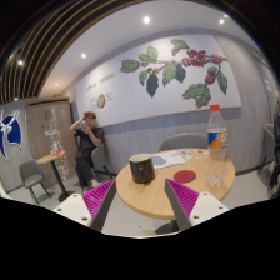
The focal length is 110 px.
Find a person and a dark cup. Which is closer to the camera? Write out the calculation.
Person: pixel (85, 140), depth ≈ 178.5 cm
Dark cup: pixel (141, 168), depth ≈ 38.0 cm
Compare the depths: 38.0 < 178.5
Answer: dark cup
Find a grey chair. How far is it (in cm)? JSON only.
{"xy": [186, 141], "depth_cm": 127.6}
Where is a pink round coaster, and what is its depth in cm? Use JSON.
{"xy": [185, 176], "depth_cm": 37.1}
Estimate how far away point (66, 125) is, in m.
2.19
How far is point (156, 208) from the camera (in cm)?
25.1
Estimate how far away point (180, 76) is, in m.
1.17
